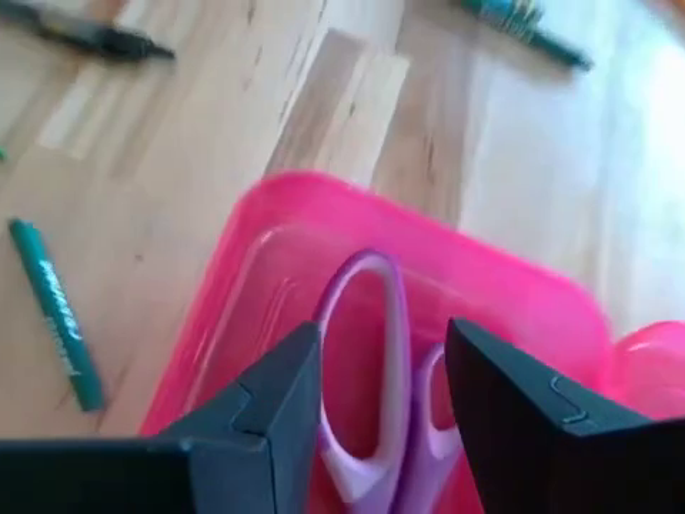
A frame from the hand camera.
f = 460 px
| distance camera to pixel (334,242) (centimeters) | 19 |
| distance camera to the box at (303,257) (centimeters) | 18 |
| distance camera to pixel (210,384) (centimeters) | 16 |
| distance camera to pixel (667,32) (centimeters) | 28 |
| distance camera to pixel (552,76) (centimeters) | 25 |
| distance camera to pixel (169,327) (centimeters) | 17 |
